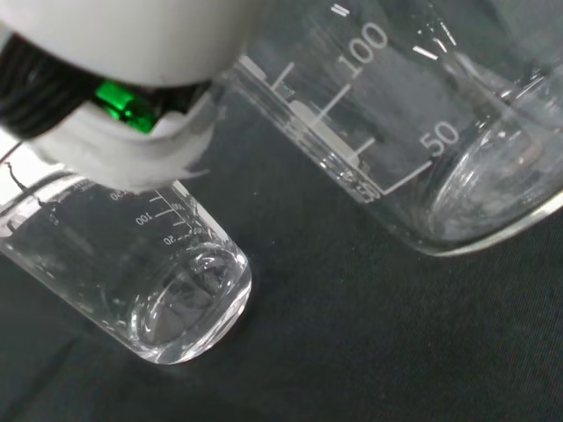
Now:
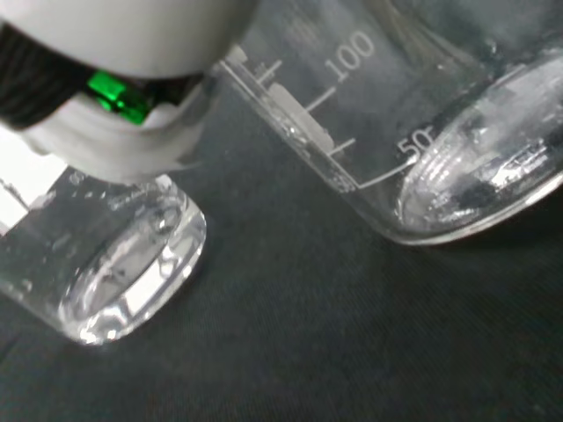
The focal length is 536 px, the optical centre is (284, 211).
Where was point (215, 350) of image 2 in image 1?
[279, 389]
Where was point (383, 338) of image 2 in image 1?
[417, 403]
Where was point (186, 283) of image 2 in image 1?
[241, 322]
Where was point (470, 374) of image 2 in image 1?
out of view
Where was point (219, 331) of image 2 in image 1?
[280, 372]
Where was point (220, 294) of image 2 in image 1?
[275, 339]
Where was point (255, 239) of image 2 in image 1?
[300, 293]
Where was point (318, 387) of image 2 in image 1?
out of view
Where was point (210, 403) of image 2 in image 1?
out of view
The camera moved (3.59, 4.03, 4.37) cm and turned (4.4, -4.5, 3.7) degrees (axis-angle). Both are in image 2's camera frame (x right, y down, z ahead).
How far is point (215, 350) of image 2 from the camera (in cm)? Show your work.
Same point in image 1: (279, 389)
Lens distortion: small
Without the rotation = (279, 389) rotated by (-4.4, 4.5, -3.7) degrees = (335, 435)
Disparity in x = 335 − 215 = 120 px
Pixels from centre = 335 − 284 = 51 px
Depth = (focal length × move right − pixels from centre × move ahead) ÷ disparity = (536 × 3.59 − 51 × 4.37) ÷ 120 = (1924.24 − 222.87) ÷ 120 = 1701.37 ÷ 120 = 14.2 cm
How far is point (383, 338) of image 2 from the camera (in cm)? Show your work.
Same point in image 1: (417, 403)
Lens distortion: small
Without the rotation = (417, 403) rotated by (-4.4, 4.5, -3.7) degrees = (482, 445)
Disparity in y = 445 − 338 = 107 px
Pixels from centre = 445 − 211 = 234 px
Depth = (focal length × move down − pixels from centre × move ahead) ÷ disparity = (536 × 4.03 − 234 × 4.37) ÷ 107 = (2160.08 − 1022.58) ÷ 107 = 1137.5 ÷ 107 = 10.6 cm
